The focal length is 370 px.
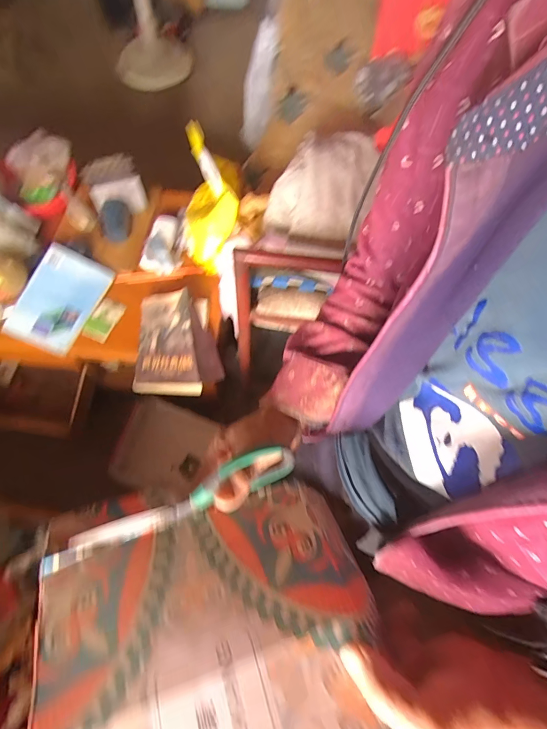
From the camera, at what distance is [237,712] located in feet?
0.845

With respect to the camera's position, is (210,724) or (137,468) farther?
(137,468)

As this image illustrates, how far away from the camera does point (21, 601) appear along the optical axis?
0.751 m

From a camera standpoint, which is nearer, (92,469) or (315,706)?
(315,706)

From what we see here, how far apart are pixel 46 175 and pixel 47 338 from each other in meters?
0.498

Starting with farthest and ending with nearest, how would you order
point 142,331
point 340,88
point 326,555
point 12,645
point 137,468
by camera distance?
point 137,468
point 340,88
point 142,331
point 12,645
point 326,555

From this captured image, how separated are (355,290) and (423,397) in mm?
141

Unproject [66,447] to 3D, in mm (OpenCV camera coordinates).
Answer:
(-669, 267, 1203)

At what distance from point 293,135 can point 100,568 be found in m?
1.187

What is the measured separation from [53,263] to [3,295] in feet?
0.507

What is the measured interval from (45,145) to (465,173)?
50.25 inches

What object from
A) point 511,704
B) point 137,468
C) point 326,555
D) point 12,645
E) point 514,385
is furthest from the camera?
point 137,468

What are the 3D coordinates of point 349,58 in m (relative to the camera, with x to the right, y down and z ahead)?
(0.258, -1.035, 1.259)

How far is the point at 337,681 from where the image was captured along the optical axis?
0.882 ft

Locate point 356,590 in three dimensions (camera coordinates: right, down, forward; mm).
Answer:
(70, 190, 313)

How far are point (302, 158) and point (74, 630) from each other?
2.832 feet

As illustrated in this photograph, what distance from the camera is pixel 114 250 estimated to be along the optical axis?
1117 millimetres

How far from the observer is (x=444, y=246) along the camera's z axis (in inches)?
7.60

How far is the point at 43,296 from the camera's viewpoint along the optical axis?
41.00 inches

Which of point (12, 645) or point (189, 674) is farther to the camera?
point (12, 645)

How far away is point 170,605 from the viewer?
299 mm

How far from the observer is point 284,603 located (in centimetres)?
29.9

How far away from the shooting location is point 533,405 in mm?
208
